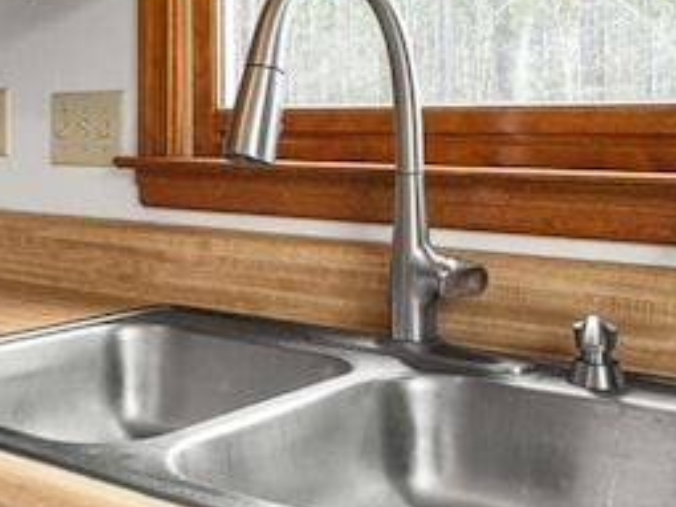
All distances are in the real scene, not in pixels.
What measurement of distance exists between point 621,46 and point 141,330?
0.64m

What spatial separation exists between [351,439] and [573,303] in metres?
0.27

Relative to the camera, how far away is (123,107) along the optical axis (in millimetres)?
1423

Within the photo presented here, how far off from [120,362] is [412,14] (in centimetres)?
55

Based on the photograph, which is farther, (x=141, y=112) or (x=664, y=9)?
(x=141, y=112)

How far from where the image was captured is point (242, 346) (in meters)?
1.16

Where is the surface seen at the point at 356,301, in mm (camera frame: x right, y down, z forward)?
(19, 53, 1197)

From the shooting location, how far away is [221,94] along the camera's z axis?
1.37 m

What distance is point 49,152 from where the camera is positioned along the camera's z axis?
151 cm

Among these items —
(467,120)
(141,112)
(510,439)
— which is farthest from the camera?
(141,112)

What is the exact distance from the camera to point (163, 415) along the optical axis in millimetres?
1221

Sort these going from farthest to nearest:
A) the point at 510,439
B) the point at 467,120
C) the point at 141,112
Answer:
the point at 141,112, the point at 467,120, the point at 510,439

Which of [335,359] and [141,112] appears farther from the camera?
[141,112]

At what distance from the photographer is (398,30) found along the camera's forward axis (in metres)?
1.04

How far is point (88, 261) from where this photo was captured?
4.65 feet

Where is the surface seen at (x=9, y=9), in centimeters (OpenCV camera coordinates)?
(-52, -38, 153)

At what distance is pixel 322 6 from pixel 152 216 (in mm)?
371

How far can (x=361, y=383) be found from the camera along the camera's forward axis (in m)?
1.00

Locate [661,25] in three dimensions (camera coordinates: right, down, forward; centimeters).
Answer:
(33, -24, 109)

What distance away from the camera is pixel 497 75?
1.19m

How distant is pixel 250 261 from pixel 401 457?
0.35 meters

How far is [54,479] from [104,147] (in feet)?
2.68
